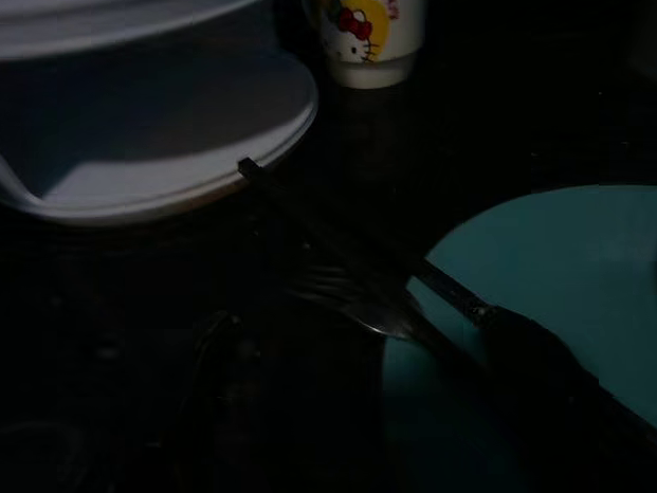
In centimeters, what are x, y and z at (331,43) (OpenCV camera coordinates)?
(0.3, -15.2, 31.7)

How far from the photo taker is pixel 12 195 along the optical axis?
23.2cm

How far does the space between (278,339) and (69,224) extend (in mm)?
154

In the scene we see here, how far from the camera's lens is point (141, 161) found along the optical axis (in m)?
0.26

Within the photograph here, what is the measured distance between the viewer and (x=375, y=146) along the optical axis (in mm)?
276

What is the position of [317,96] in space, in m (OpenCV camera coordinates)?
(-0.007, -0.106, 0.301)

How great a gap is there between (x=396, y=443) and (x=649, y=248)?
14.9 centimetres

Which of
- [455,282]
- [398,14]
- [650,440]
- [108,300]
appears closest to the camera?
[650,440]

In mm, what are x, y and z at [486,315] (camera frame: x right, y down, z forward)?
(39, 17, 105)

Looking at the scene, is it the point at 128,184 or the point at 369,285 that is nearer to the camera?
the point at 369,285

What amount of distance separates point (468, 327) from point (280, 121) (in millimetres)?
199

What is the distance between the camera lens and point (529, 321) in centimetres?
9.7

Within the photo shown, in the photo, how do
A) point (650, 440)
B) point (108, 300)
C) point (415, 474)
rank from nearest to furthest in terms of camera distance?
point (650, 440) → point (415, 474) → point (108, 300)

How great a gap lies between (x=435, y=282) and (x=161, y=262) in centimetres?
14.6

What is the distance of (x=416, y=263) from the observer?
5.72 inches

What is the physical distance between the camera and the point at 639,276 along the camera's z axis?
171 millimetres

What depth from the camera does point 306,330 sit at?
175mm

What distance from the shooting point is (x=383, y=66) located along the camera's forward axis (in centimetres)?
31.9

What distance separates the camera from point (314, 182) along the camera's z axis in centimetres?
25.5

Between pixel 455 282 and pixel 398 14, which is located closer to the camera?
pixel 455 282

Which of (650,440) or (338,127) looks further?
(338,127)

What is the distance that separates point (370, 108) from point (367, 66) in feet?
0.12

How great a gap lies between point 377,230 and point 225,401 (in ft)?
0.42
